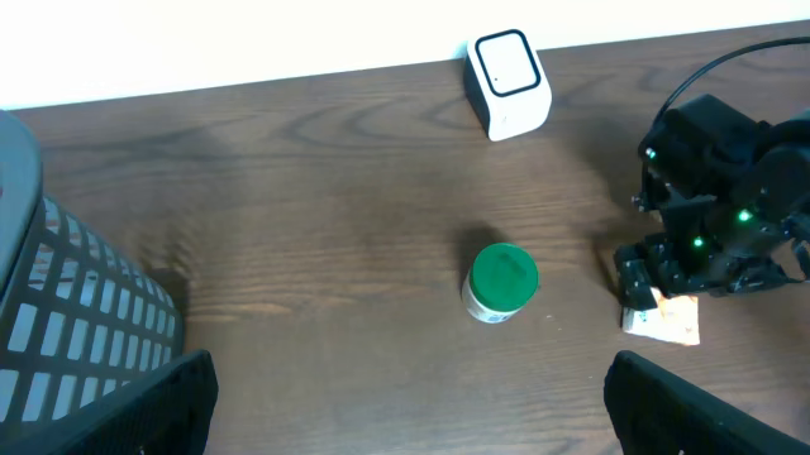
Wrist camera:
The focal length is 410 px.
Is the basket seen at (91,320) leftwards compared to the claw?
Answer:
yes
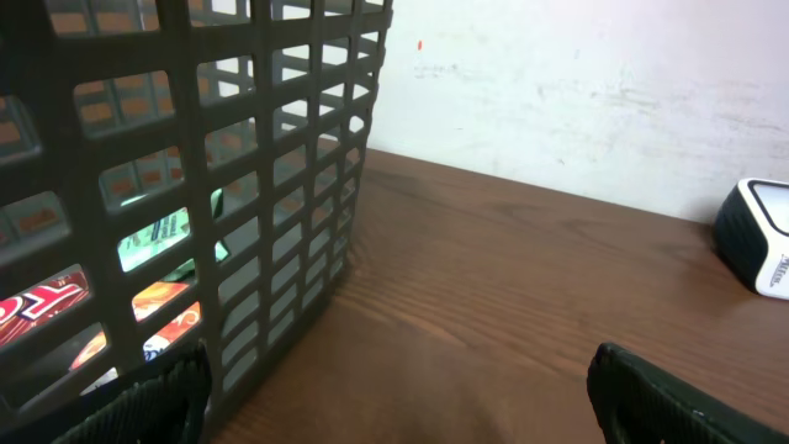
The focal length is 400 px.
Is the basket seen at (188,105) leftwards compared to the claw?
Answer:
yes
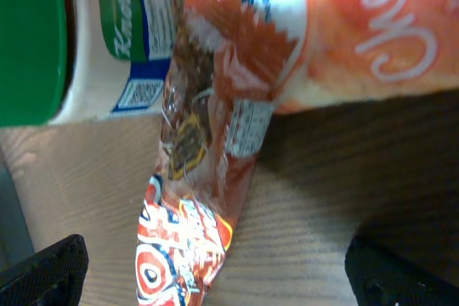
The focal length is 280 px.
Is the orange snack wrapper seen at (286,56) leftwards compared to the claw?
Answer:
no
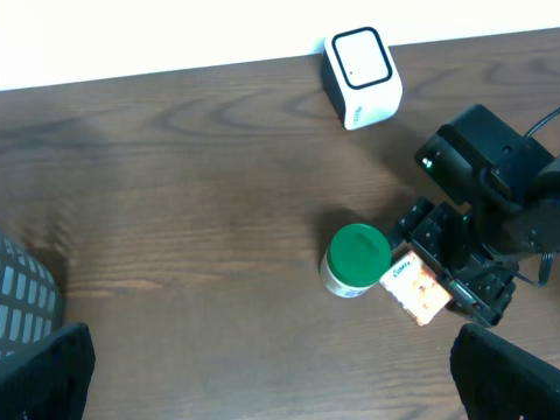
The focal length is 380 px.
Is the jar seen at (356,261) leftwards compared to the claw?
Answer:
no
